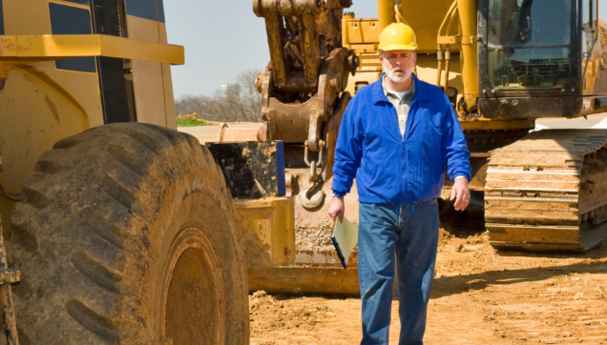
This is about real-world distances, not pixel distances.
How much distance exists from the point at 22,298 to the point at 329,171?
17.2 ft

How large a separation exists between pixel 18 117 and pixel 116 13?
1285mm

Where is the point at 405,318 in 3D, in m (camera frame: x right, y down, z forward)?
(0.60, 0.87, 5.15)

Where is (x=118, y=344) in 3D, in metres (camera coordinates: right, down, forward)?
(-0.57, 0.53, 2.69)

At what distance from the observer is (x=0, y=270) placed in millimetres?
2621

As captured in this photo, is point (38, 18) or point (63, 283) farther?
point (38, 18)

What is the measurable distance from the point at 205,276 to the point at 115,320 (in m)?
0.96

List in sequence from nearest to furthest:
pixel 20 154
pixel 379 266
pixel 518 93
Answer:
pixel 20 154
pixel 379 266
pixel 518 93

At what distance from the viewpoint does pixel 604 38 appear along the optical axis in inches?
425

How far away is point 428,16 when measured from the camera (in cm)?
1009

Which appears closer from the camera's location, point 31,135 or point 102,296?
point 102,296

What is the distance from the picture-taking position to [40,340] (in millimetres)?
2659

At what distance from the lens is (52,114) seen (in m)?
3.66

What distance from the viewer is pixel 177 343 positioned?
3540 millimetres

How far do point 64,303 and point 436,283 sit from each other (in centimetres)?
574

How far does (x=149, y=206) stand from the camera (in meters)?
2.92

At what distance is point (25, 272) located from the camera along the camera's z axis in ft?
8.85

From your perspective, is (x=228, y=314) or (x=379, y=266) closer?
(x=228, y=314)

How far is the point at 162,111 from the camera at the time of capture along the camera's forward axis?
4990mm

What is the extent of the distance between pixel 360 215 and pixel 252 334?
4.93ft

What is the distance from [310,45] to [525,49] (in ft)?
9.35

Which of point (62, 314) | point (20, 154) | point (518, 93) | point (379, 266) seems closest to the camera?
point (62, 314)

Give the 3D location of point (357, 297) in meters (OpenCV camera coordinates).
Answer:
(0.45, 1.04, 7.21)
